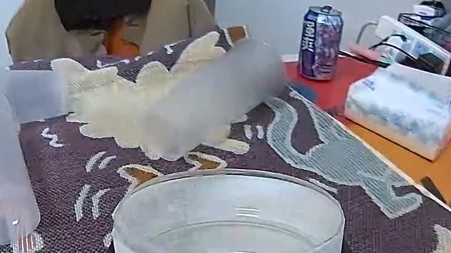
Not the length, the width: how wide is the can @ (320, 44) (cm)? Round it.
Approximately 6 centimetres.

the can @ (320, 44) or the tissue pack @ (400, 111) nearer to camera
The tissue pack is nearer the lens.

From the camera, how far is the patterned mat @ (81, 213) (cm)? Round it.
I'd estimate 30 centimetres.

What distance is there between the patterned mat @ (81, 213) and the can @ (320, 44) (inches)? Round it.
Around 17 inches.

